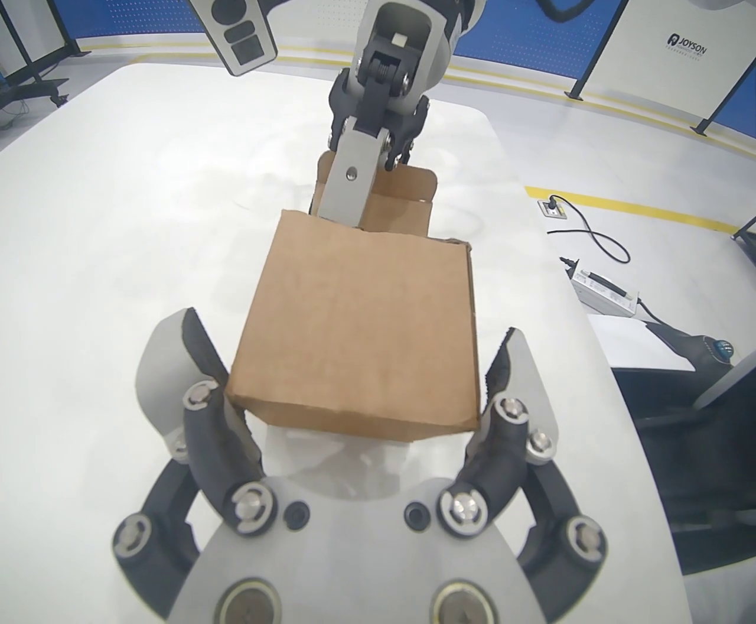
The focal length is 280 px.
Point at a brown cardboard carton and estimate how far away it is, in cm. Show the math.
Pixel: (358, 337)
Edge pixels: (250, 311), (476, 353)
Span in the image = √((476 − 250)² + (353 − 311)²) = 230 px
Real span ≈ 8.0 cm
Distance = focal length × real span / span in the image = 280 × 8.0 / 230 = 9.7 cm
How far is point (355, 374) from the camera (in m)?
0.09
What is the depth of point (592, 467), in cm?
16.0
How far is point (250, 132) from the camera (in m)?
0.32
